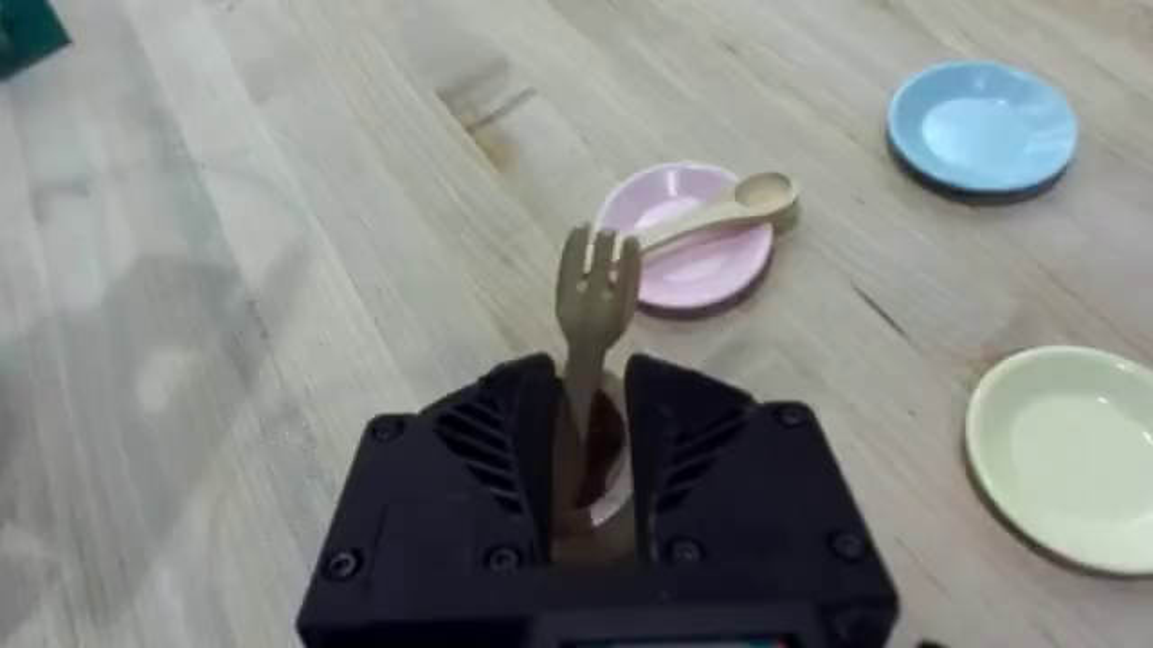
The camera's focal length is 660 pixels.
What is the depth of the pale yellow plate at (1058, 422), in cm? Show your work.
Physical size ~ 7.6 cm
Edges: (1059, 346), (1059, 555)
Size in pixels = 555 - 346 = 209 px
Depth = focal length * physical size / size in pixels = 660 * 7.6 / 209 = 24.0 cm
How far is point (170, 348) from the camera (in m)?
0.317
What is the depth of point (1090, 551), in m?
0.214
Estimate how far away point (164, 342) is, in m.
0.319
